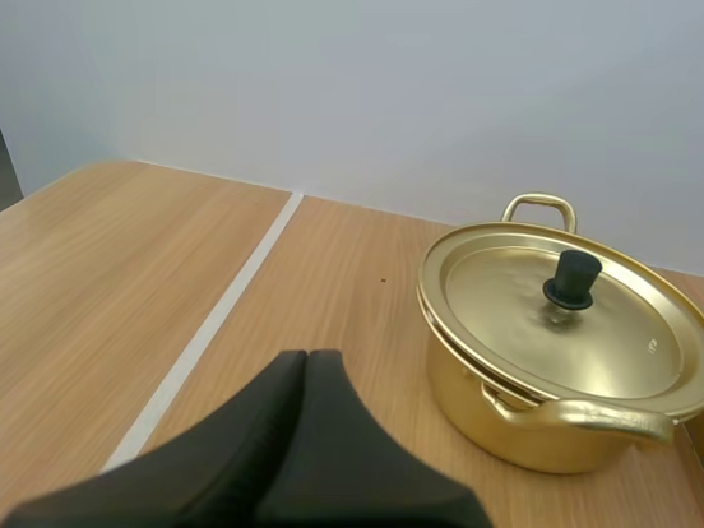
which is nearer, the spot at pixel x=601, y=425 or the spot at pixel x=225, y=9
spot at pixel x=601, y=425
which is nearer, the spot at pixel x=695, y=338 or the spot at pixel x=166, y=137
spot at pixel x=695, y=338
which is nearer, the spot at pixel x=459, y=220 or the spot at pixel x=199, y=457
spot at pixel x=199, y=457
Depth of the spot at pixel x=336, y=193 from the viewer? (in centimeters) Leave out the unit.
52.0
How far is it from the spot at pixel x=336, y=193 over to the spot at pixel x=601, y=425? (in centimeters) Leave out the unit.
37.2
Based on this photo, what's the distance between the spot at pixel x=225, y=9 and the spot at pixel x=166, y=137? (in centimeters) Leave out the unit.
15.1
